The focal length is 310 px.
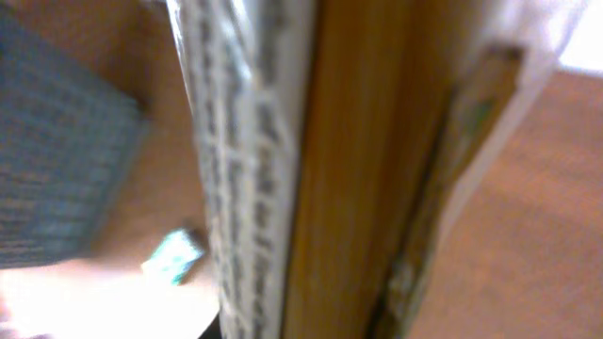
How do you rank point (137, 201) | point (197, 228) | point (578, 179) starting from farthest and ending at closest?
point (137, 201)
point (197, 228)
point (578, 179)

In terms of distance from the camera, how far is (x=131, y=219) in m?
0.55

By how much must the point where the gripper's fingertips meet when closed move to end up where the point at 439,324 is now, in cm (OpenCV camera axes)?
(13.9, 11.9, 20.4)

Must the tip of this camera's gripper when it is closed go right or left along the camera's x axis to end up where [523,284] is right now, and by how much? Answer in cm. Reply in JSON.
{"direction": "right", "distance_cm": 20.8}

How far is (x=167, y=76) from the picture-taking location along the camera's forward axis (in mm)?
634

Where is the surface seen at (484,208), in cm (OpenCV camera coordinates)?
(19.1, 4.1, 31.1)

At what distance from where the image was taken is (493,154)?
32.3cm

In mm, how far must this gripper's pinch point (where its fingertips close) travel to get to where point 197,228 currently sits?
413

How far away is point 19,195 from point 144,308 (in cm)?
26.9

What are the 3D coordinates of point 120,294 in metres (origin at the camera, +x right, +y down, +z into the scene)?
(-0.296, 0.209, 0.502)

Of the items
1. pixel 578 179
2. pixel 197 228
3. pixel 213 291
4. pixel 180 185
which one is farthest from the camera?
pixel 180 185

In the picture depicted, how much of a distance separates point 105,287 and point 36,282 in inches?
8.79

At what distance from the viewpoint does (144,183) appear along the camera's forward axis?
56.1 cm

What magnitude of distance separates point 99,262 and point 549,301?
2.133 ft

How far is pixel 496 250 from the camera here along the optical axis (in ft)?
0.97

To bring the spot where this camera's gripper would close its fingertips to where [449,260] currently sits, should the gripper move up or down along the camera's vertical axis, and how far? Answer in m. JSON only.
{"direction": "down", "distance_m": 0.060}

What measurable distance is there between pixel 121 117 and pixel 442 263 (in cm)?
59.6

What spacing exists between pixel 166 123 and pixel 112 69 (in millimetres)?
305

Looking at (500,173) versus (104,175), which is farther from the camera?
(104,175)

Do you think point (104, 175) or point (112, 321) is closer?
point (112, 321)

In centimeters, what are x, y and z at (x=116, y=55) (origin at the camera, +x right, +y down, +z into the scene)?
(-45.9, -28.5, 76.3)

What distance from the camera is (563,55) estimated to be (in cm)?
32.1

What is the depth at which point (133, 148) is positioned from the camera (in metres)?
0.61

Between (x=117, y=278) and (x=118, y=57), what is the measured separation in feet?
1.76

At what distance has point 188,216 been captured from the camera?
1.601ft

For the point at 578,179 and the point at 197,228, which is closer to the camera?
the point at 578,179

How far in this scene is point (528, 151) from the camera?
1.016ft
